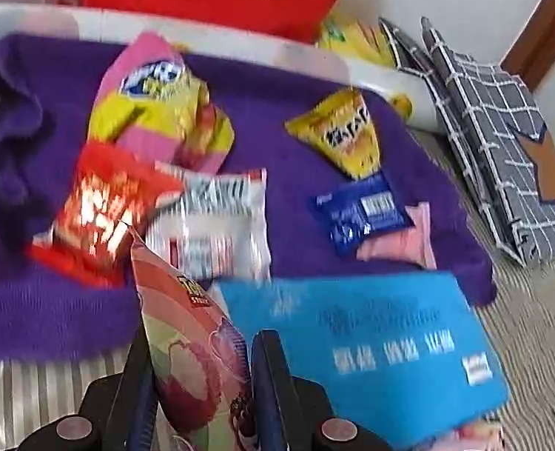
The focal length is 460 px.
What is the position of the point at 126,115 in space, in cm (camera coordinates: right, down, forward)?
(-7.6, -5.7, 22.0)

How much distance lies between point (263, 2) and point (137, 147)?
23.5 centimetres

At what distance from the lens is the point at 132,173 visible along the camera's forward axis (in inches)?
8.41

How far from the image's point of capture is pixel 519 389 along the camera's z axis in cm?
31.1

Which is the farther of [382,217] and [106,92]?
[382,217]

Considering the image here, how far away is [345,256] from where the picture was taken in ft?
1.000

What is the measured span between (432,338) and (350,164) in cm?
17.4

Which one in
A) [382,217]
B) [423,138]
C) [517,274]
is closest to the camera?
[382,217]

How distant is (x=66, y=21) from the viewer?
10.89 inches

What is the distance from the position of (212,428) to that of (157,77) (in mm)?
194

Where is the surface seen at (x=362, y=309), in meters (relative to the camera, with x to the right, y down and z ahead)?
(0.039, 0.037, 0.201)

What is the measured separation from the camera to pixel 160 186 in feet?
0.707

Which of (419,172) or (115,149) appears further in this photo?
(419,172)

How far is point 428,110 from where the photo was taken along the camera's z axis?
0.487 m

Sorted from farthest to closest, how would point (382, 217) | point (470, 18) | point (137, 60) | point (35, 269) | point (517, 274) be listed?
point (470, 18) → point (517, 274) → point (382, 217) → point (137, 60) → point (35, 269)

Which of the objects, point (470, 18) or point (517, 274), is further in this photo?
point (470, 18)

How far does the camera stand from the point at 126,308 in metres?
0.179

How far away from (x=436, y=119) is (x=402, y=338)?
0.366 m

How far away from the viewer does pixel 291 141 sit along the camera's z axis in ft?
1.203

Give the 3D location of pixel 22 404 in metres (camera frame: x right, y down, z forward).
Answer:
(-0.106, 0.078, 0.162)

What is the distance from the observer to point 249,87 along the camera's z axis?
36.2 cm

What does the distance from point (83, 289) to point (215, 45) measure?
0.798 ft

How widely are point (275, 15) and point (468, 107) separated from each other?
8.73 inches
